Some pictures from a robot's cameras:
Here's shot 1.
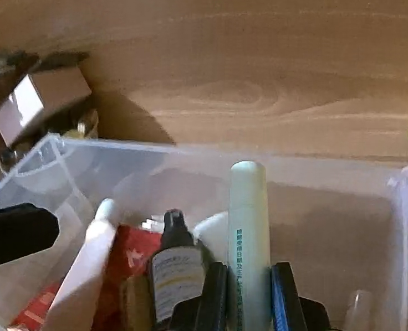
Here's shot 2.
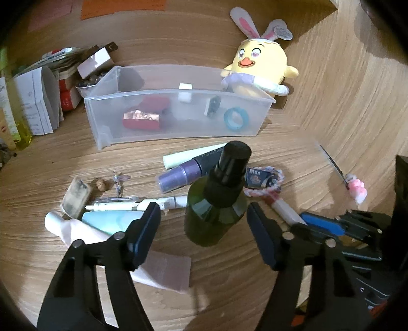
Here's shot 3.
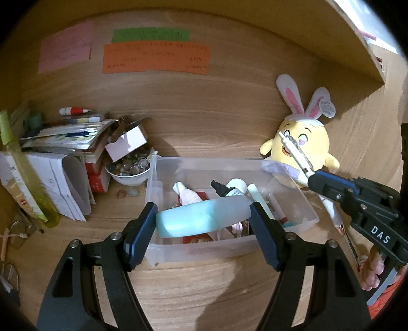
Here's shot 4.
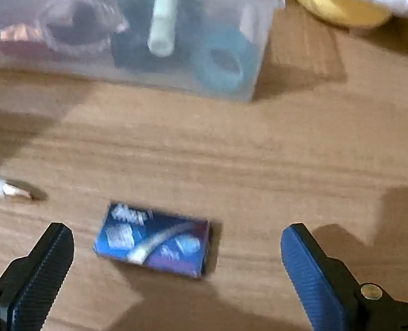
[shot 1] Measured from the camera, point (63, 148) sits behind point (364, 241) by 5.9 cm.
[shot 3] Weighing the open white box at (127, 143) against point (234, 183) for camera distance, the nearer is the open white box at (127, 143).
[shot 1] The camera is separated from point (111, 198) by 26.8 cm.
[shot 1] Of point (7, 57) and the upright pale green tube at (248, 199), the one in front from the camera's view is the upright pale green tube at (248, 199).
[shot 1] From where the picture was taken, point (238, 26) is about 24.9 cm away.
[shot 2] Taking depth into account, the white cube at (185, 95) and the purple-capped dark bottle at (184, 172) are 8.9 cm apart.
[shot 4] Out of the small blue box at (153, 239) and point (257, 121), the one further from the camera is point (257, 121).
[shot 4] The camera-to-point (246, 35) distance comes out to 15.5 cm.
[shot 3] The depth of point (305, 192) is 35.4 cm.
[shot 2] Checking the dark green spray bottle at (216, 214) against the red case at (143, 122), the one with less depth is the dark green spray bottle.
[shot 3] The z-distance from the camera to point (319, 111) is 29.2 cm.
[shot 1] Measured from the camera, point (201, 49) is 27.1 cm away.
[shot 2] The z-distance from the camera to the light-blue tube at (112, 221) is 11.1 cm.
